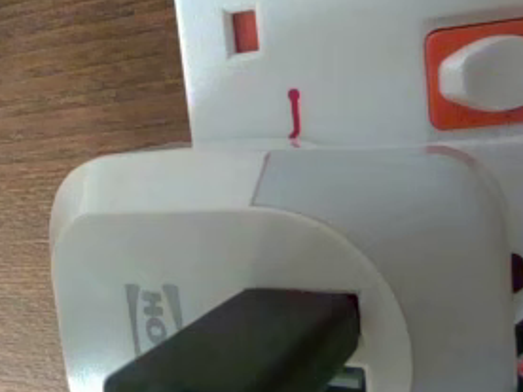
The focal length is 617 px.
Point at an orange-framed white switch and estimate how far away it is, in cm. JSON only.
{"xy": [499, 69], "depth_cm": 9.2}
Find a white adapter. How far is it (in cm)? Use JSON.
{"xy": [319, 246], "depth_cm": 7.3}
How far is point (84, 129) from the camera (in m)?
0.157
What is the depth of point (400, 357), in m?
0.071
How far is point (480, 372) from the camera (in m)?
0.072
